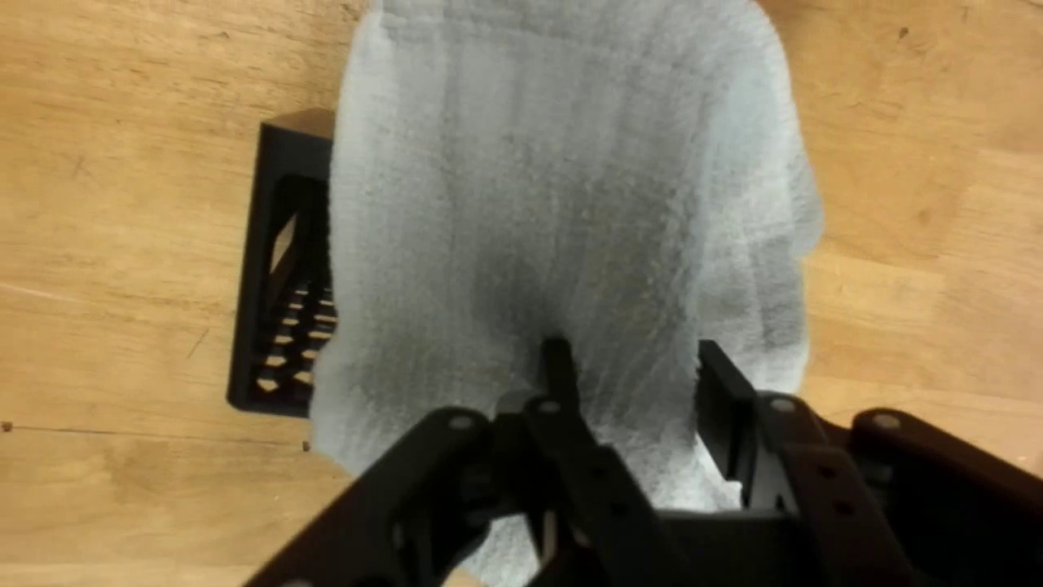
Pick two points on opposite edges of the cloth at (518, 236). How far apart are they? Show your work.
Actual size ≈ 12.4 cm
Edge pixels: (331, 220), (802, 262)
Size in the image = √((802 - 331)² + (262 - 220)²) = 473 px
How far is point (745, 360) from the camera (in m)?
0.17
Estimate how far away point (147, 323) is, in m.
0.28
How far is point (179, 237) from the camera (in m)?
0.27
